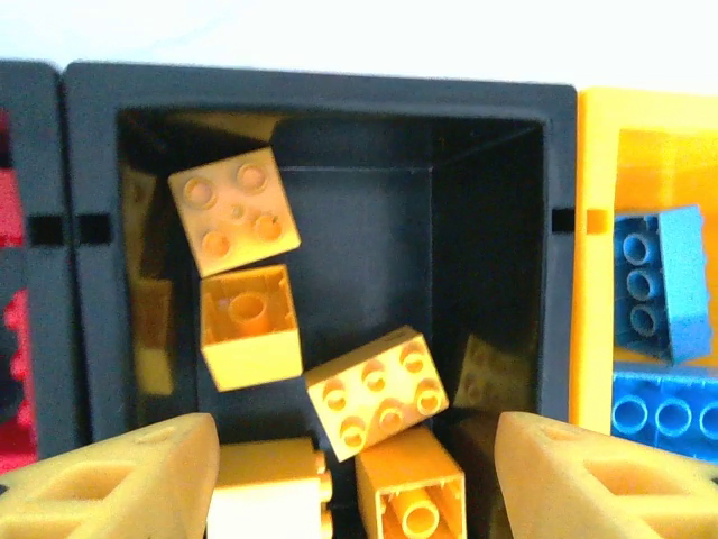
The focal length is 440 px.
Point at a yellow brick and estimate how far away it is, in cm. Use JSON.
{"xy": [383, 387], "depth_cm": 16.5}
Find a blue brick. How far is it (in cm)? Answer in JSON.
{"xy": [662, 322], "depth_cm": 18.3}
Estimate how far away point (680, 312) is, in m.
0.18
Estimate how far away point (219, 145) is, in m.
0.13
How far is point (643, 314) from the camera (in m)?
0.19
